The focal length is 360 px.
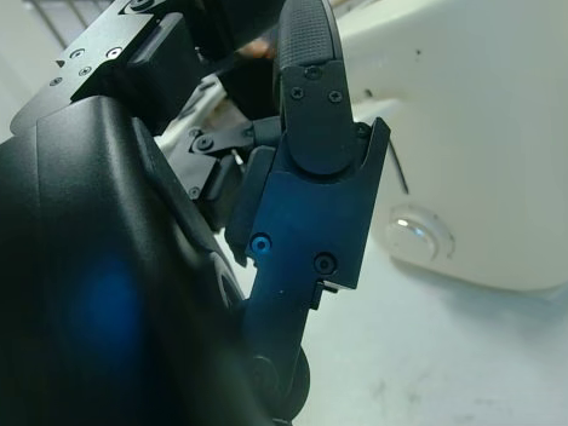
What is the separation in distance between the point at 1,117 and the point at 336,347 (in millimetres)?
2665

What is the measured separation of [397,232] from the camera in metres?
0.217

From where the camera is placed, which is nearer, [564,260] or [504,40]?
[504,40]

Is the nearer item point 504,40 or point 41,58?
point 504,40

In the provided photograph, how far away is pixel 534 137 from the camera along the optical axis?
0.514ft

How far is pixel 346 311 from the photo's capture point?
25.7 centimetres

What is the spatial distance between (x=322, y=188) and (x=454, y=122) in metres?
0.127

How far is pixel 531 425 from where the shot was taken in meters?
0.164

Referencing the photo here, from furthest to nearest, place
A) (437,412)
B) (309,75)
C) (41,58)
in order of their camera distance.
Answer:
1. (41,58)
2. (437,412)
3. (309,75)

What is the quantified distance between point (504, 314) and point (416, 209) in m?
0.071

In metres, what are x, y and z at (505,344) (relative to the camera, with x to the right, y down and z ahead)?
(0.109, 0.065, 0.195)

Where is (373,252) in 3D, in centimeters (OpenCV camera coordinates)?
(6.9, 3.0, 29.2)

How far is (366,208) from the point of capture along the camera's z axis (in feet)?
0.195

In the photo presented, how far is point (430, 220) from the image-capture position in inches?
7.96

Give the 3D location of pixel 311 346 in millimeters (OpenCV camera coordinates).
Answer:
(18, 89, 248)

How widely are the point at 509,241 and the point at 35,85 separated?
299.0cm

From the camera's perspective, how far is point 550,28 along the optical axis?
0.461ft

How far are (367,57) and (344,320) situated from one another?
0.548 ft

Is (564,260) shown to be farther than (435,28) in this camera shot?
Yes

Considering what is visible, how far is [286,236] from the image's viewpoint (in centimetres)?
5.9

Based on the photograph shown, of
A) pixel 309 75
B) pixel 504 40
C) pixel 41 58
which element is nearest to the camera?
pixel 309 75

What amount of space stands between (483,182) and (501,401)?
0.098 m

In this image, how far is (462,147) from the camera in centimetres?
16.7
